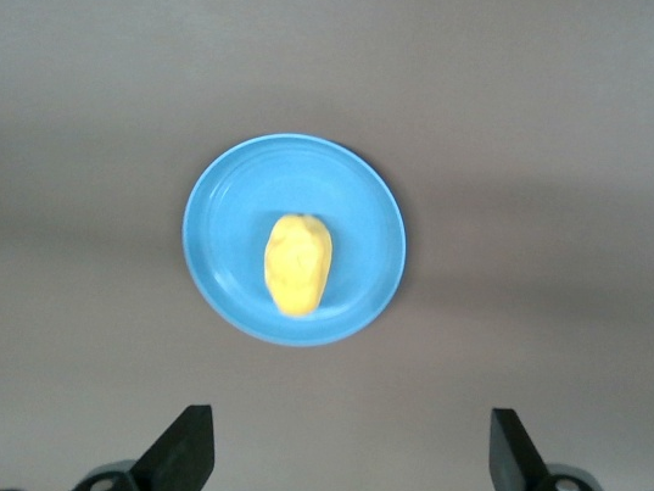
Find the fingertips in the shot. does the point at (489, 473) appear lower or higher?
lower

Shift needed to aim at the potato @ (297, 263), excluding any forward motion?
left by 6.2 cm, up by 1.9 cm

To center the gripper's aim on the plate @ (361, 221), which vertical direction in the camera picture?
up

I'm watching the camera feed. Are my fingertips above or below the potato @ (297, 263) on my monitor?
below

